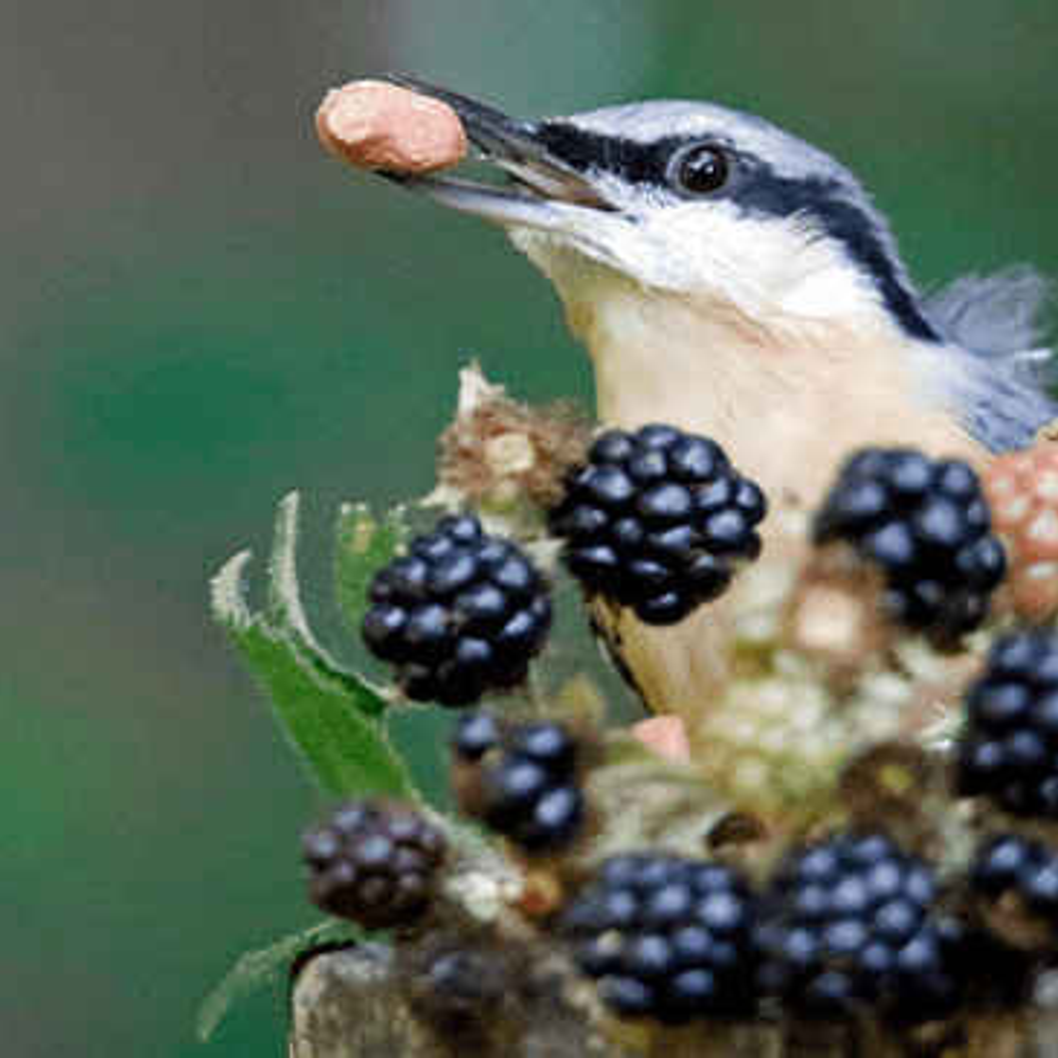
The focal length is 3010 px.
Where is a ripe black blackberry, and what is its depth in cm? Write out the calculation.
Location: (656, 520)
Endpoints: (549, 514), (755, 526)
Size in pixels = sqrt((755 - 549)^2 + (526 - 514)^2) = 206 px
Actual size: about 1.4 cm
Distance from the camera = focal length * actual size / size in pixels = 3010 * 1.4 / 206 = 20.5 cm
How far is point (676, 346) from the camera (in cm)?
25.6
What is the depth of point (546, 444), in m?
0.212
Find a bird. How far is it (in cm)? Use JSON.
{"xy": [781, 346], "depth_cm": 25.9}
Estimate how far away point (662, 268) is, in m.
0.257
